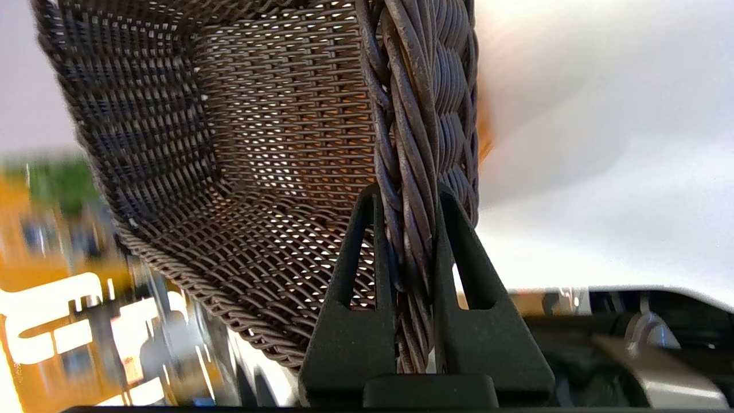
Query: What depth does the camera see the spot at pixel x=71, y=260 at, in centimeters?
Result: 227.7 centimeters
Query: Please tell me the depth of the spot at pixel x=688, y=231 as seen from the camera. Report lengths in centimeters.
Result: 27.9 centimeters
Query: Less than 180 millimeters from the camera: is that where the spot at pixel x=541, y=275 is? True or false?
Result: False
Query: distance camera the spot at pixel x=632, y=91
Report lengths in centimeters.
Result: 28.6 centimeters
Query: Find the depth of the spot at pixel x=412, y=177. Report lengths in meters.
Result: 0.111 meters
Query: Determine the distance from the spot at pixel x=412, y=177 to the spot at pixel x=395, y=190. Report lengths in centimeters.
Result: 0.8 centimeters
